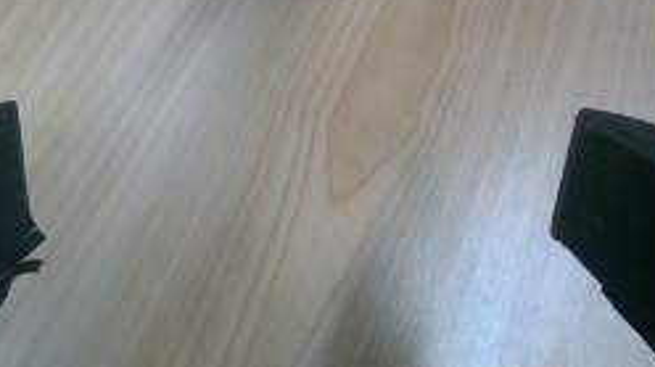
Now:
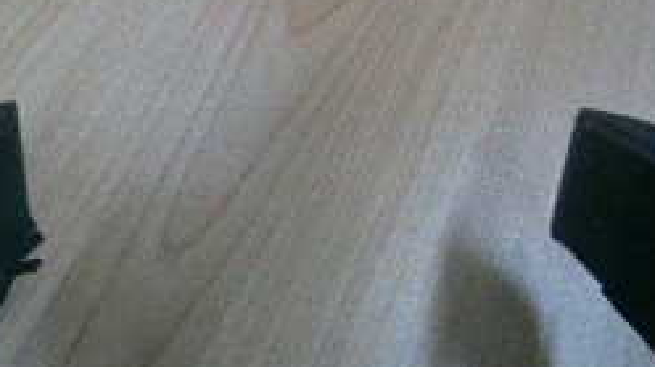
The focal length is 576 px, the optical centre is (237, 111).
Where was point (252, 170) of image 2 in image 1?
[305, 351]
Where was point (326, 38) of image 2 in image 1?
[363, 207]
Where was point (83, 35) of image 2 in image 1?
[140, 205]
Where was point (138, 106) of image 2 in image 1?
[197, 283]
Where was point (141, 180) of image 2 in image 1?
[206, 363]
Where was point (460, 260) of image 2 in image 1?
out of view
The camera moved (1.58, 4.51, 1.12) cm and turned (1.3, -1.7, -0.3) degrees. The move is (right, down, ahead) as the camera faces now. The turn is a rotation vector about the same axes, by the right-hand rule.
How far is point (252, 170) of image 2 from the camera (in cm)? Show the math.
Same point in image 1: (305, 351)
Lens distortion: small
Without the rotation = (305, 351) rotated by (-1.3, 1.7, 0.3) degrees = (322, 368)
Disparity in y = 368 - 170 = 198 px
Pixels from centre = 368 - 111 = 257 px
Depth = (focal length · move down - pixels from centre · move ahead) / disparity = (576 · 4.51 - 257 · 1.12) / 198 = (2597.76 - 287.84) / 198 = 2309.92 / 198 = 11.7 cm
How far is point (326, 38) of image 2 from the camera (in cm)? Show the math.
Same point in image 1: (363, 207)
Lens distortion: small
Without the rotation = (363, 207) rotated by (-1.3, 1.7, 0.3) degrees = (381, 222)
Disparity in y = 222 - 38 = 184 px
Pixels from centre = 222 - 111 = 111 px
Depth = (focal length · move down - pixels from centre · move ahead) / disparity = (576 · 4.51 - 111 · 1.12) / 184 = (2597.76 - 124.32) / 184 = 2473.44 / 184 = 13.4 cm
